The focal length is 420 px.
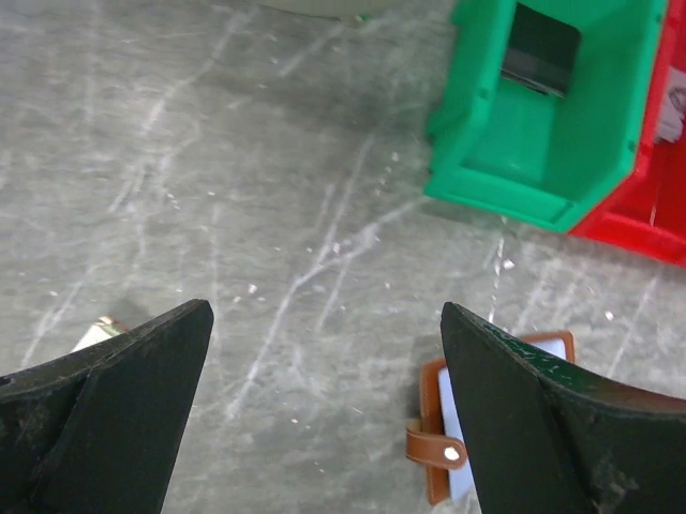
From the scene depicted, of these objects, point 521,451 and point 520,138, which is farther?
point 520,138

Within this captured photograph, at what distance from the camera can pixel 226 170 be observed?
0.960ft

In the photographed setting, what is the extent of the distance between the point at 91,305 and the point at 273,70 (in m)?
0.204

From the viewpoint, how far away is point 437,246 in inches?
12.97

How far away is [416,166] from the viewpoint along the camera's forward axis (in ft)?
1.063

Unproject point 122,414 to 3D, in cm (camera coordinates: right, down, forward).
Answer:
(-5.0, 3.5, 9.4)

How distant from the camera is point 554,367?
0.090 metres

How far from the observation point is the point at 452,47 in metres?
0.329

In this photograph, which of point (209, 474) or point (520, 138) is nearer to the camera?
point (209, 474)

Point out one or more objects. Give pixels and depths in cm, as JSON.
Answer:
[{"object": "green bin", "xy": [515, 161], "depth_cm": 34.1}, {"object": "dark card", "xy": [541, 54], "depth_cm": 32.6}]

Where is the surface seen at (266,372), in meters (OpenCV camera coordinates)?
(-0.054, 0.081, 0.302)

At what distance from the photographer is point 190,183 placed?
0.943 ft

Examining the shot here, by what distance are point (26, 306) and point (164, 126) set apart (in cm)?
14.7

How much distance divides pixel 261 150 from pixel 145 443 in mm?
229

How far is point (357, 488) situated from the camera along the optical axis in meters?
0.319

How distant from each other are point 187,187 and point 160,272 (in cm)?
6.1

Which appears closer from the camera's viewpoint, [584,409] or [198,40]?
[584,409]

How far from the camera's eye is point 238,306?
296mm
